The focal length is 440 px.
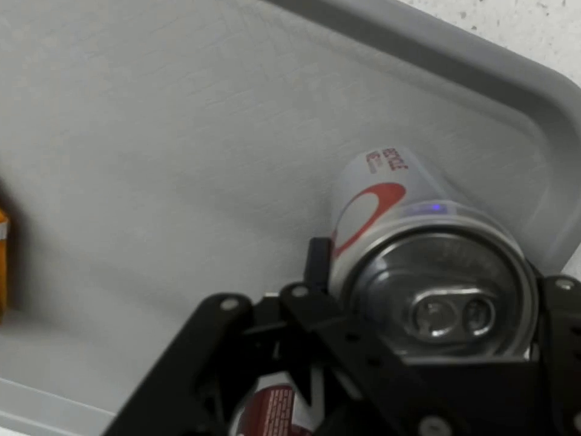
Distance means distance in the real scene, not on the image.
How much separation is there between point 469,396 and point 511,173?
16.4 centimetres

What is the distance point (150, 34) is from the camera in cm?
20.9

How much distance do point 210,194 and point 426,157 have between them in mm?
113

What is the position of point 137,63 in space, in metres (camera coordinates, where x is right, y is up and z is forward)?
(-0.072, 0.073, 0.214)

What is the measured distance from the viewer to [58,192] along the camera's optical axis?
0.242 meters

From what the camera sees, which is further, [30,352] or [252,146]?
[30,352]

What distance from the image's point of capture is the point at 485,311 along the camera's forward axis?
0.126 m

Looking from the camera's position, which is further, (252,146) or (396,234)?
(252,146)

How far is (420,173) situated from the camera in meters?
0.163

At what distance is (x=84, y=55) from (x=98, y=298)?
133mm

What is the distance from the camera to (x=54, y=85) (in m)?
0.222

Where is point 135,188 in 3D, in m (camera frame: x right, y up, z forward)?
(-0.080, 0.015, 0.237)

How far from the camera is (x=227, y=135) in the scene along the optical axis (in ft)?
0.729

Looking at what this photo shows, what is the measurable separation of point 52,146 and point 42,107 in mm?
19

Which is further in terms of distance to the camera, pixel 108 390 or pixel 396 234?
pixel 108 390

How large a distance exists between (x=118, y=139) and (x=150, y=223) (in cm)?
4.6

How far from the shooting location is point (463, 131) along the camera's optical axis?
210 mm

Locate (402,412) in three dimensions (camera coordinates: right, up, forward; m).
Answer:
(0.018, -0.031, 0.071)

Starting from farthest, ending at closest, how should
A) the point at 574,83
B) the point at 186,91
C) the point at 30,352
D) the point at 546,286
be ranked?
the point at 30,352, the point at 186,91, the point at 574,83, the point at 546,286

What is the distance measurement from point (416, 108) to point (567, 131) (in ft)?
0.229

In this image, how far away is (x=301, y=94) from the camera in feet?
0.693

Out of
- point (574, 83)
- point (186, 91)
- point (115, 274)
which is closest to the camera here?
point (574, 83)

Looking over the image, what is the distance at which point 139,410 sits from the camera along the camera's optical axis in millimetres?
83
